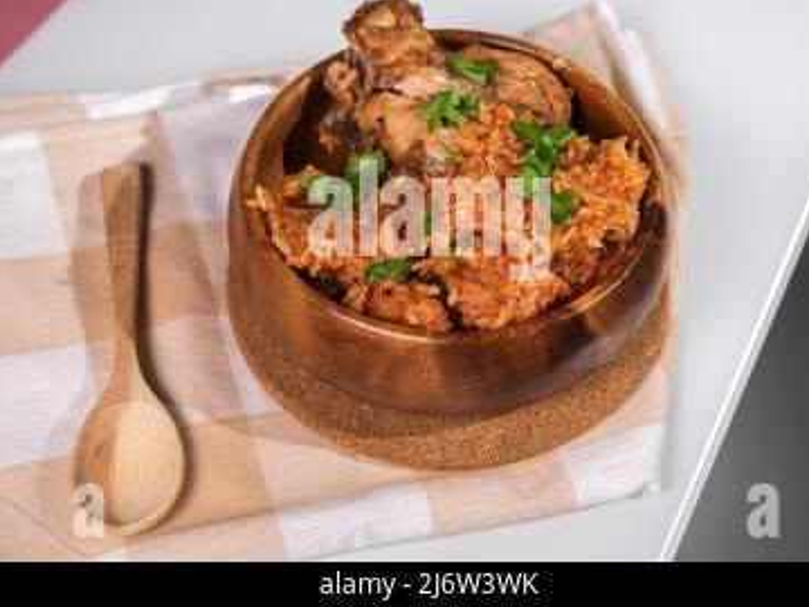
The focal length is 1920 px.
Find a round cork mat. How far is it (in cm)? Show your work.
Location: (455, 430)
Opposite edges: (284, 408), (639, 385)
Span in the image = √((639 − 284)² + (408 − 385)²) = 356 px
Actual span ≈ 16.0 cm
Depth = focal length × actual span ÷ span in the image = 1920 × 16.0 ÷ 356 = 86.3 cm
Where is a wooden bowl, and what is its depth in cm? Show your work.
Location: (412, 349)
Opposite edges: (232, 264), (659, 286)
Span in the image = √((659 − 232)² + (286 − 264)²) = 428 px
Actual span ≈ 18.5 cm
Depth = focal length × actual span ÷ span in the image = 1920 × 18.5 ÷ 428 = 83.0 cm
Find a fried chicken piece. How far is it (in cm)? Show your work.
Location: (524, 84)
Opposite edges: (468, 46), (569, 118)
Span in the image = √((569 − 468)² + (118 − 46)²) = 124 px
Actual span ≈ 5.8 cm
Depth = focal length × actual span ÷ span in the image = 1920 × 5.8 ÷ 124 = 89.8 cm
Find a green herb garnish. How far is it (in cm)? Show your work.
Location: (540, 151)
Opposite edges: (526, 194), (551, 127)
Span in the image = √((551 − 526)² + (194 − 127)²) = 72 px
Actual span ≈ 3.2 cm
Depth = focal length × actual span ÷ span in the image = 1920 × 3.2 ÷ 72 = 85.3 cm
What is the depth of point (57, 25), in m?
1.104
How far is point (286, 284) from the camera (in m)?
0.828
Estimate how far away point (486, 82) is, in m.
0.891
